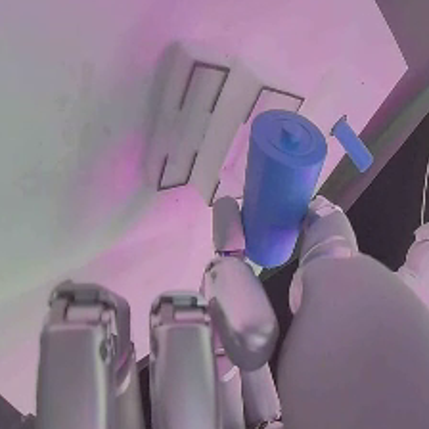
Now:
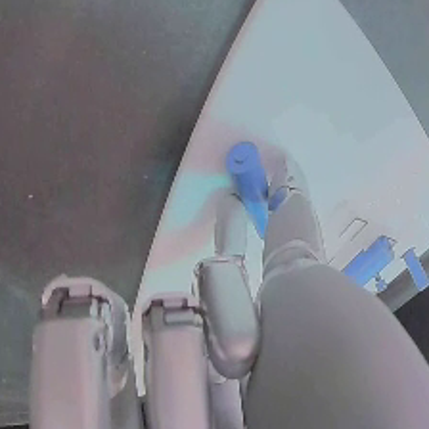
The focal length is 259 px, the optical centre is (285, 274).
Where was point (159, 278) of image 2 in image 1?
out of view
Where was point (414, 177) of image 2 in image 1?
out of view
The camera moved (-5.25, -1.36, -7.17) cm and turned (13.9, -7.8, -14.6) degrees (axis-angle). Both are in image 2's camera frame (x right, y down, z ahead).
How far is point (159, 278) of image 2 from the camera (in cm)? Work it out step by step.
In image 1: out of view, so can't triangulate
Depth by eye ≈ 14.7 cm
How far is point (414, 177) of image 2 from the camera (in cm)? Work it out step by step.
In image 1: out of view, so can't triangulate
Depth by eye ≈ 18.9 cm
